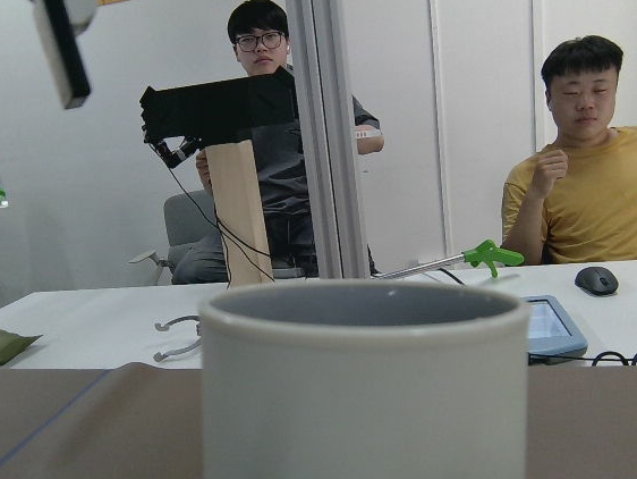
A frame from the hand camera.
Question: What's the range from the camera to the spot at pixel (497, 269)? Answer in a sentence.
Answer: The spot at pixel (497, 269) appears at a camera distance of 1311 mm.

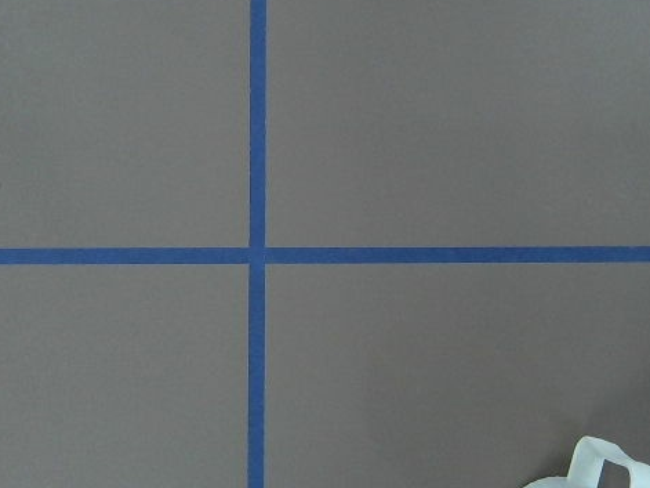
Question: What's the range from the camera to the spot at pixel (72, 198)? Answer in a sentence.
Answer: The spot at pixel (72, 198) appears at a camera distance of 401 mm.

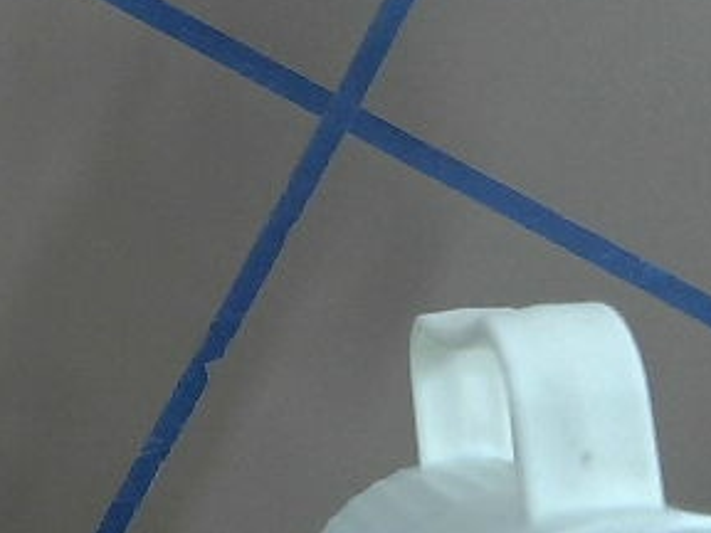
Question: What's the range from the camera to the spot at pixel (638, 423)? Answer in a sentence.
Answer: The spot at pixel (638, 423) appears at a camera distance of 183 mm.

